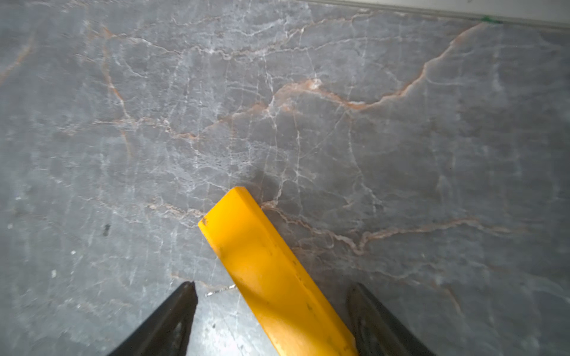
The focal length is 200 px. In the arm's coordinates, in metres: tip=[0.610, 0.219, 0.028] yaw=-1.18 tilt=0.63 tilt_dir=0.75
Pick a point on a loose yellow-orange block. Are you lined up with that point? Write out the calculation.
Loose yellow-orange block: at (271, 278)
Going straight down, the gripper lands at: (276, 291)
Gap right in the picture ≈ 0.001 m
Gap up in the picture ≈ 0.009 m
Picture right, in the arm's axes = (cos(yaw), sin(yaw)) = (cos(-1.18), sin(-1.18)) = (0.381, -0.925)
Picture up, in the arm's axes = (-sin(yaw), cos(yaw)) = (0.925, 0.381)
Move = gap right * picture right + gap up * picture up = 0.001 * (0.381, -0.925) + 0.009 * (0.925, 0.381) = (0.009, 0.003) m
Target = tip + move = (0.610, 0.219) + (0.009, 0.003) = (0.619, 0.222) m
Length of the move = sqrt(0.009^2 + 0.003^2) = 0.009 m
Lined up (within 0.02 m)? 0.009 < 0.02, so yes
